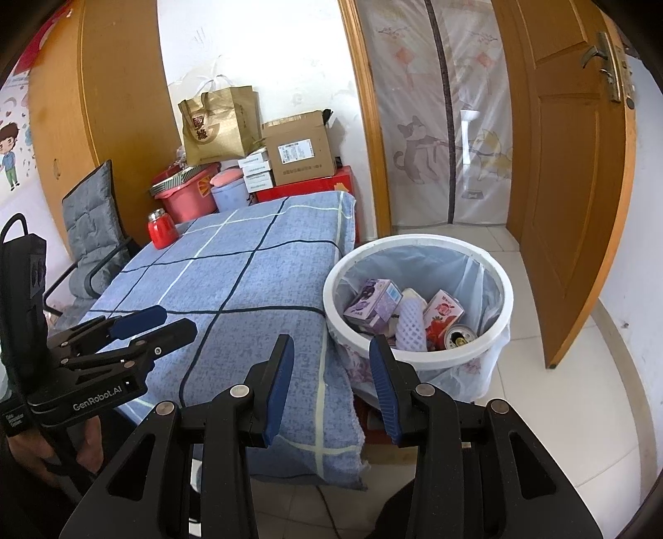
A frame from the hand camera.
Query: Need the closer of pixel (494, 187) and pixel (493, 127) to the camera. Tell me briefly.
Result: That would be pixel (493, 127).
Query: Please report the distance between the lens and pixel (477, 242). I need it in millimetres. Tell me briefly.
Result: That's 1252 mm.
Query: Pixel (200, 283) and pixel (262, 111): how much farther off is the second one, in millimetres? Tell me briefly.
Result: 539 mm, approximately.
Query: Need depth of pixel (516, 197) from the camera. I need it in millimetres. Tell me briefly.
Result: The camera is 1108 mm from pixel (516, 197).
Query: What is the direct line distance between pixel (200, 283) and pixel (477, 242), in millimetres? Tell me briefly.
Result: roughly 1370 mm
